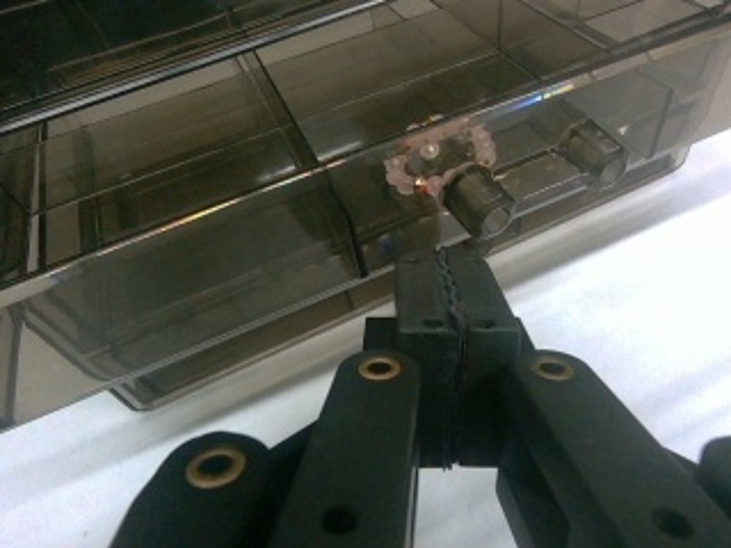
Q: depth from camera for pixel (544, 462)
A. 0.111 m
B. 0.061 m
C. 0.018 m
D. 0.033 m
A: B
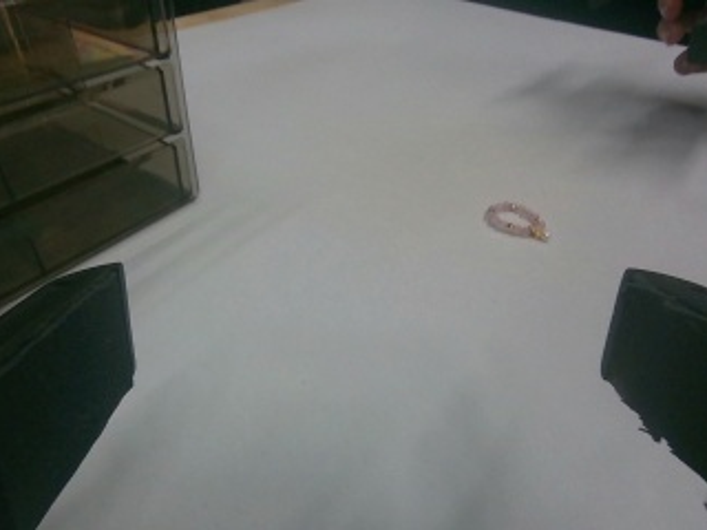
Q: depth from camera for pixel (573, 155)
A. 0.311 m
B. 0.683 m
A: A
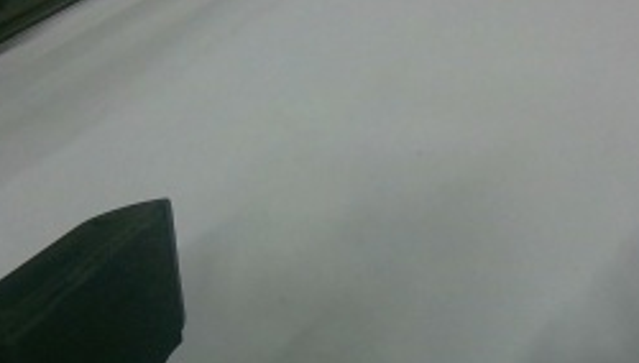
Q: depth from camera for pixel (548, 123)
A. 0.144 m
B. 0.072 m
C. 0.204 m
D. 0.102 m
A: A
